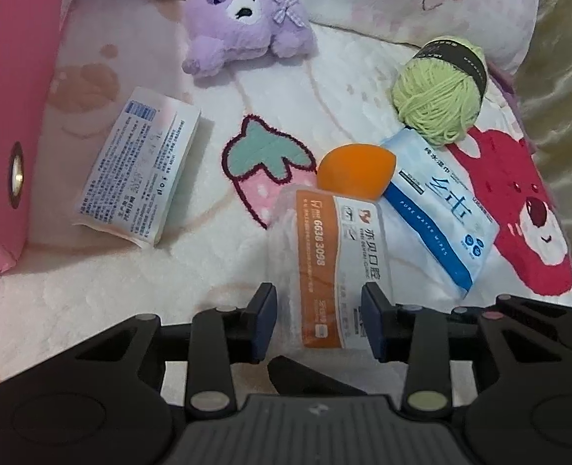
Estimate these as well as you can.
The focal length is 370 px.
> Distance of point (153, 248) from the lens? A rough figure will do.
~17 centimeters
> Depth of point (374, 374) from the viewer? A rough figure will do.
~19 centimeters
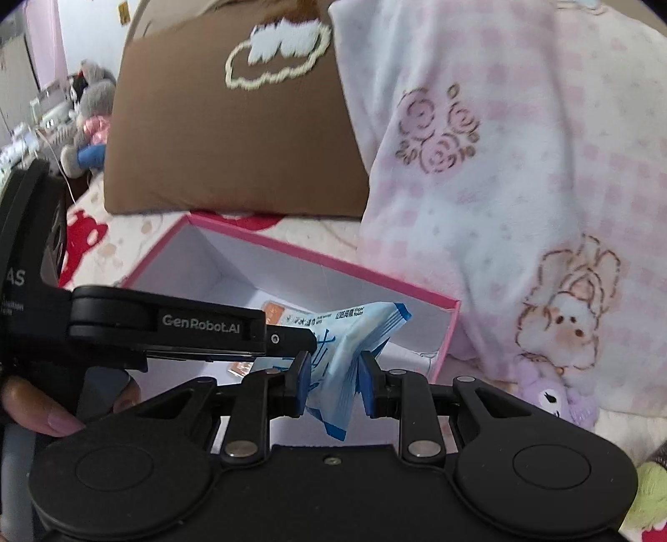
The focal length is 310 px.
> Distance of point (148, 55) from the lens? A rough figure will do.
~37 centimeters
> Depth of point (183, 44) from the viewer? A rough figure will do.
~33 centimeters
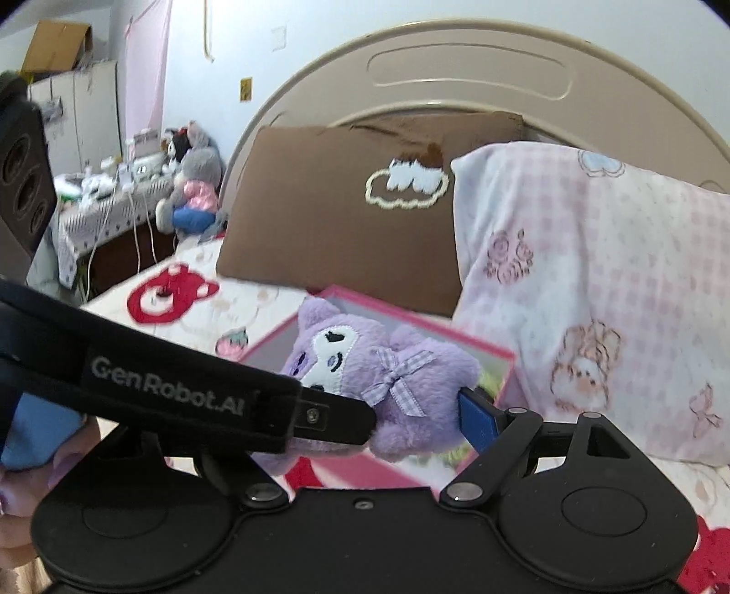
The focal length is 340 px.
> Distance of point (345, 294) from the lens? A rough figure will do.
~51 centimeters
> Depth of point (267, 389) from the viewer? A rough figure will do.
~8 centimeters
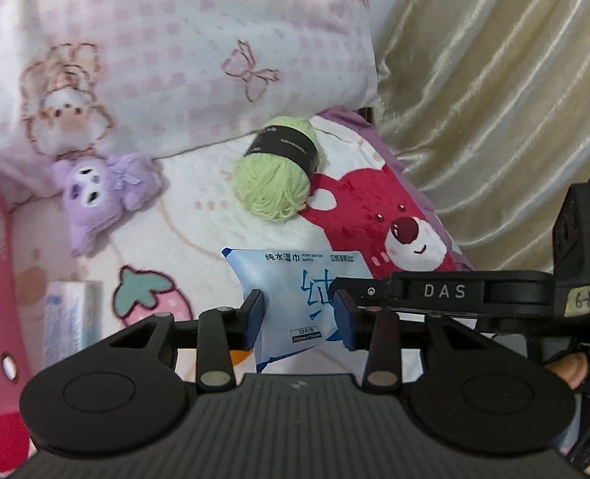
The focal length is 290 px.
> Distance of point (266, 76) from the lens? A rough figure will do.
~30 centimeters
> Depth of point (124, 70) from the viewer? A rough figure will do.
~21 centimeters
